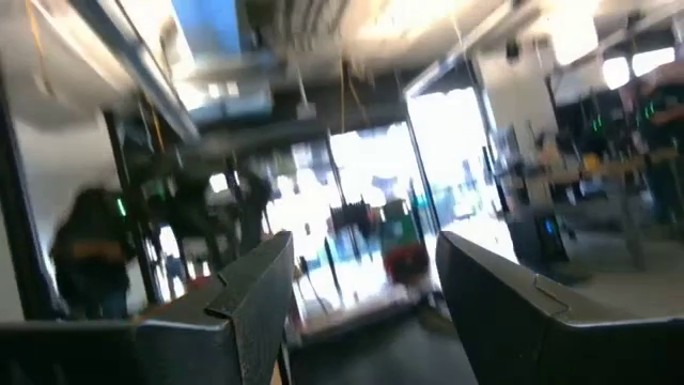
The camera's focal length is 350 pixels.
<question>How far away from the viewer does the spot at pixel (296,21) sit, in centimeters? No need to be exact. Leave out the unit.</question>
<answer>356</answer>
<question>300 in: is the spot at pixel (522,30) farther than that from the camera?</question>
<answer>no</answer>
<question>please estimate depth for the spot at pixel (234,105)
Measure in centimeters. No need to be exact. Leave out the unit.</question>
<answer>428</answer>
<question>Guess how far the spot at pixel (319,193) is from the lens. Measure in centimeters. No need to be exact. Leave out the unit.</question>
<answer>426</answer>
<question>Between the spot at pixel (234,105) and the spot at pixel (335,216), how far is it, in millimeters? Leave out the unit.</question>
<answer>1846</answer>
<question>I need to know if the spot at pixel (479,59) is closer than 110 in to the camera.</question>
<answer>no</answer>
